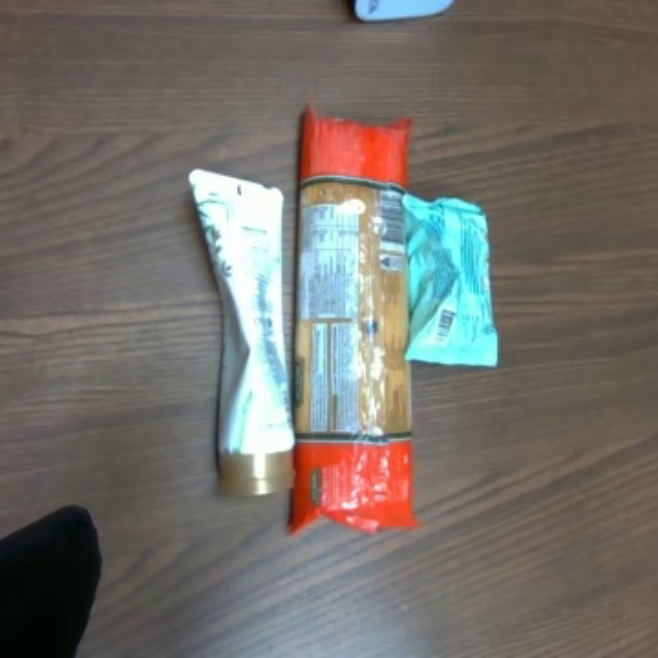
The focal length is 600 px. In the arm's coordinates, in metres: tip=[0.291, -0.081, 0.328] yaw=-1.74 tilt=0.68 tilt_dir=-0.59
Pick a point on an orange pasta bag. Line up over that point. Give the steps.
Orange pasta bag: pixel (351, 368)
Going straight down, the gripper lands at: (251, 450)
Gap right in the image ≈ 0.065 m
Gap up in the image ≈ 0.055 m
Image right, in the arm's axes = (cos(yaw), sin(yaw)) = (cos(-1.74), sin(-1.74)) = (-0.168, -0.986)
Image up, in the arm's axes = (-sin(yaw), cos(yaw)) = (0.986, -0.168)
Move = gap right × image right + gap up × image up = 0.065 × (-0.168, -0.986) + 0.055 × (0.986, -0.168) = (0.043, -0.073) m
New position = tip + move = (0.291, -0.081) + (0.043, -0.073) = (0.334, -0.154) m
Length of the move = √(0.043² + (-0.073)²) = 0.085 m
Lined up before moving (within 0.02 m)? 0.085 ≥ 0.02, so no
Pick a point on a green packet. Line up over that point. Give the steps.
Green packet: pixel (454, 326)
Going straight down, the gripper lands at: (251, 450)
Gap right in the image ≈ 0.142 m
Gap up in the image ≈ 0.089 m
Image right, in the arm's axes = (cos(yaw), sin(yaw)) = (cos(-1.74), sin(-1.74)) = (-0.168, -0.986)
Image up, in the arm's axes = (-sin(yaw), cos(yaw)) = (0.986, -0.168)
Move = gap right × image right + gap up × image up = 0.142 × (-0.168, -0.986) + 0.089 × (0.986, -0.168) = (0.064, -0.155) m
New position = tip + move = (0.291, -0.081) + (0.064, -0.155) = (0.355, -0.236) m
Length of the move = √(0.064² + (-0.155)²) = 0.168 m
Lined up before moving (within 0.02 m)? 0.168 ≥ 0.02, so no
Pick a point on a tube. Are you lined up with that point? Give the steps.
Tube: pixel (238, 203)
Going straight down, the gripper lands at: (251, 450)
Gap right in the image ≈ -0.015 m
Gap up in the image ≈ 0.162 m
Image right, in the arm's axes = (cos(yaw), sin(yaw)) = (cos(-1.74), sin(-1.74)) = (-0.168, -0.986)
Image up, in the arm's axes = (-sin(yaw), cos(yaw)) = (0.986, -0.168)
Move = gap right × image right + gap up × image up = -0.015 × (-0.168, -0.986) + 0.162 × (0.986, -0.168) = (0.162, -0.012) m
New position = tip + move = (0.291, -0.081) + (0.162, -0.012) = (0.453, -0.093) m
Length of the move = √(0.162² + (-0.012)²) = 0.162 m
Lined up (within 0.02 m)? 0.162 ≥ 0.02, so no
